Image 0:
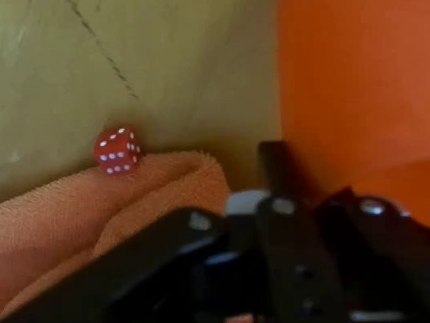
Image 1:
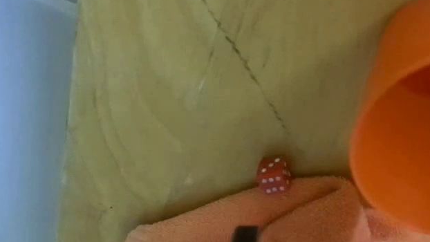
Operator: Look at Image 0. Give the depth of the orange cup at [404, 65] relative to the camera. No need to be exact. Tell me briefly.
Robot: The depth at the orange cup at [404, 65] is 6 inches.
